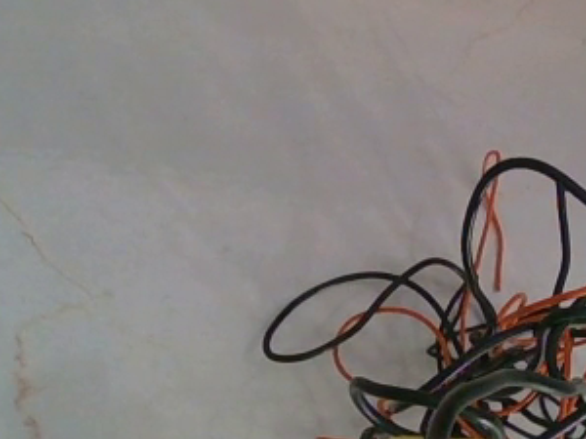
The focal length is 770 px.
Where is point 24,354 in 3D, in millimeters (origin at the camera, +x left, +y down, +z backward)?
(84, 43, -264)

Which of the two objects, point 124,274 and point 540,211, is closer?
point 124,274

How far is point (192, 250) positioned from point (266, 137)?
0.171 feet

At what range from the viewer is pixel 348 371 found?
0.951 ft

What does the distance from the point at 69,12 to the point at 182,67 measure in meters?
0.043

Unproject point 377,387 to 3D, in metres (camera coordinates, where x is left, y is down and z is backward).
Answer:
(-0.031, 0.061, -0.280)

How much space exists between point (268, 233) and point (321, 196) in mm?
26

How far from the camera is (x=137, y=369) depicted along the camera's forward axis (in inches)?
10.69

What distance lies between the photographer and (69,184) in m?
0.278

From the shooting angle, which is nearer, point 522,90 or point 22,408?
point 22,408

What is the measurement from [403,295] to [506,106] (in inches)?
3.97

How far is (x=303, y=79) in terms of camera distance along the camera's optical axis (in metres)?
0.309

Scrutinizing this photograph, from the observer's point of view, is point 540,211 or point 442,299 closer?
point 442,299

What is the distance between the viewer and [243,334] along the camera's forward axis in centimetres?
28.3

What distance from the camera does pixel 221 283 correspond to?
284mm

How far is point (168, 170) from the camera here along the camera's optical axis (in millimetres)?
288

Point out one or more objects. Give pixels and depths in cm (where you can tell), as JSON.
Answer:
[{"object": "tangled cables", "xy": [483, 336]}, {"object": "bench", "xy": [36, 119], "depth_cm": 28.0}]

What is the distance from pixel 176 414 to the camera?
27.2cm
